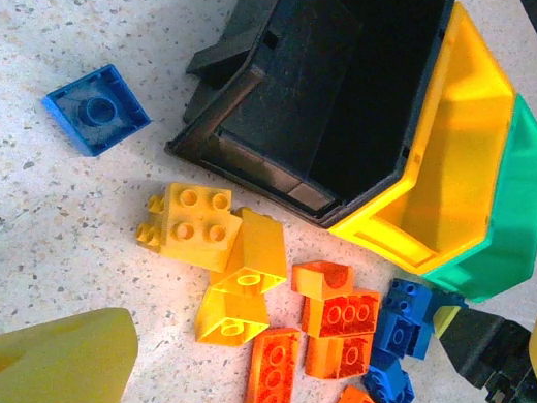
Going to the blue lego near (97, 111) and then back again, does the gripper move rightward first, in the camera's view?
[A] yes
[B] no
Answer: B
Suppose a calibration error shifted a marker from the orange-red lego near (277, 345) to the blue lego near (97, 111). In which direction is the shift, right or left?
[A] right
[B] left
Answer: B
